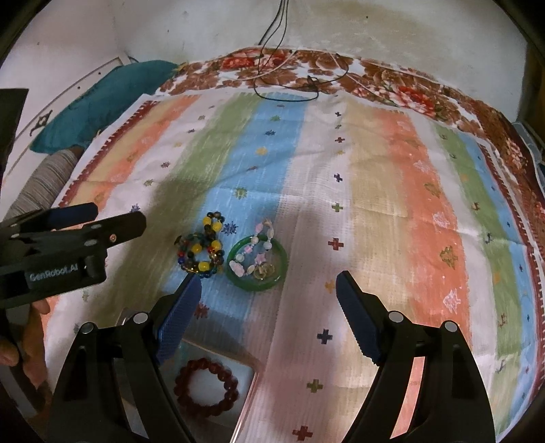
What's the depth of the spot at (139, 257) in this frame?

25.4 cm

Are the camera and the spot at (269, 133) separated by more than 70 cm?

no

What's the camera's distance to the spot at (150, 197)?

31.9 cm

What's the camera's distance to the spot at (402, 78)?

51.7 cm

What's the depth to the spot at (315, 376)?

16.7 cm

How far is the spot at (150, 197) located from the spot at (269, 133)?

26.1 cm

